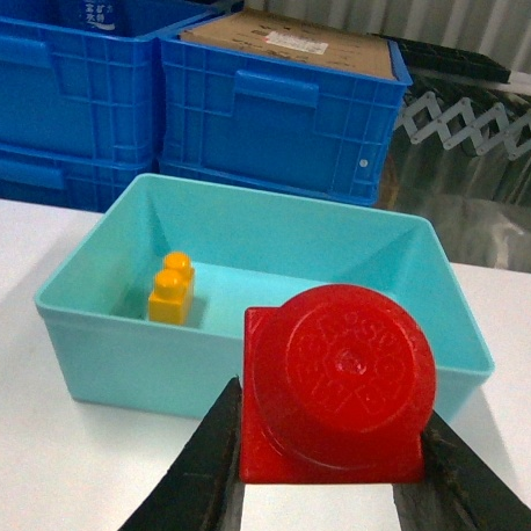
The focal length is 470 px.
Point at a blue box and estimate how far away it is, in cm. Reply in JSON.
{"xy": [289, 126], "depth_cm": 60.1}
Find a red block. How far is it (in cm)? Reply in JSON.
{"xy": [339, 400], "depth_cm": 7.0}
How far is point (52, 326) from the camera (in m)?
0.306
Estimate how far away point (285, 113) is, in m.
0.592
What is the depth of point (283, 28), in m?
0.802
